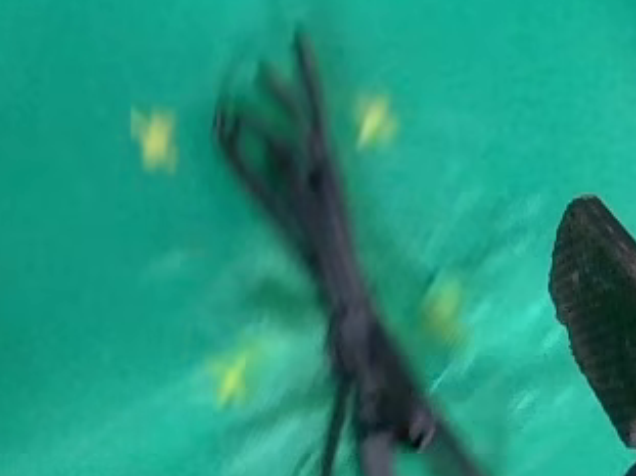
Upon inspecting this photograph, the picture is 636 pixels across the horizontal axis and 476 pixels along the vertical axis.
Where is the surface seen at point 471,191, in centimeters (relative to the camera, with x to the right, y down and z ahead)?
(4.4, -1.4, 26.9)

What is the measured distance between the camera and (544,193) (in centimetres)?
27.8

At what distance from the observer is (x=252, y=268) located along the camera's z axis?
243 millimetres

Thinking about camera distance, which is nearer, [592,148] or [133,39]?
[133,39]

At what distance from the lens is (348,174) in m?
0.26

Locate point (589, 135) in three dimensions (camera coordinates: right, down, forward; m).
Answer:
(0.083, -0.032, 0.286)

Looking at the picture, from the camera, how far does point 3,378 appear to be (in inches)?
8.51

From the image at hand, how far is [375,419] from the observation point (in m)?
0.25

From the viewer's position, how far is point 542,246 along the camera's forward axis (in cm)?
27.5

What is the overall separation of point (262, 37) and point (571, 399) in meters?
0.14

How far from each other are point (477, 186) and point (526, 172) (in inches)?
0.69

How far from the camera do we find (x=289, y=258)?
0.810 feet

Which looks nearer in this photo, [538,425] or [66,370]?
[66,370]

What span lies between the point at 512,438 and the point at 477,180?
0.07 m

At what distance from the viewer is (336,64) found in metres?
0.26

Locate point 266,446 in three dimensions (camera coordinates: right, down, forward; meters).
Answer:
(-0.014, 0.054, 0.238)

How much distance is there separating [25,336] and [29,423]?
2.2 cm

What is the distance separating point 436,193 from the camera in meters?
0.27

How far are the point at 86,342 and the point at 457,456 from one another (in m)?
0.11

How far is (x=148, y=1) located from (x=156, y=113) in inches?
1.29
